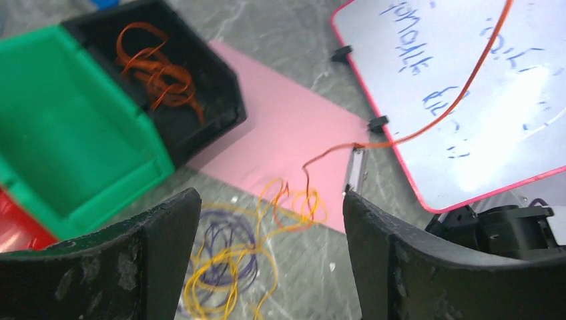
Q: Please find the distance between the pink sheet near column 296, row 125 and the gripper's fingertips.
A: About 31.7 cm straight-line.
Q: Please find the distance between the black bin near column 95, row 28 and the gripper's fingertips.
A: About 30.0 cm straight-line.
